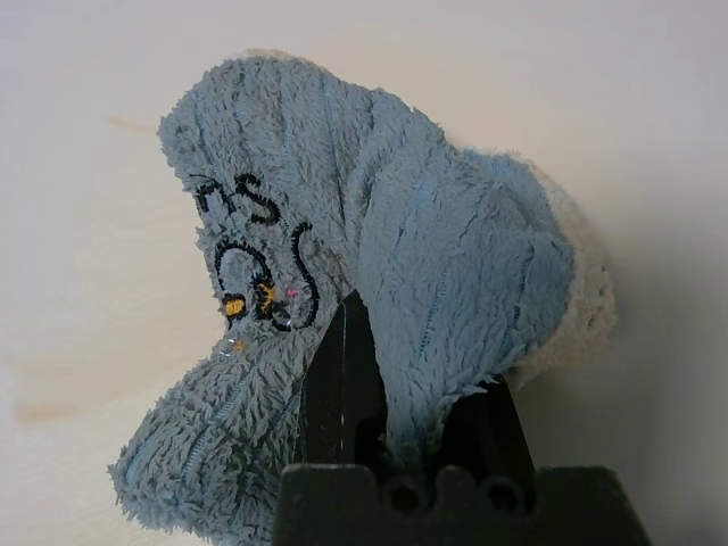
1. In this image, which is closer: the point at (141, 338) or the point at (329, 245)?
point at (329, 245)
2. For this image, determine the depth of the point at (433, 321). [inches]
3.2
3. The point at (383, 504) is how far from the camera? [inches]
2.4
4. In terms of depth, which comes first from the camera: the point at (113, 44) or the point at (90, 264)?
point at (90, 264)
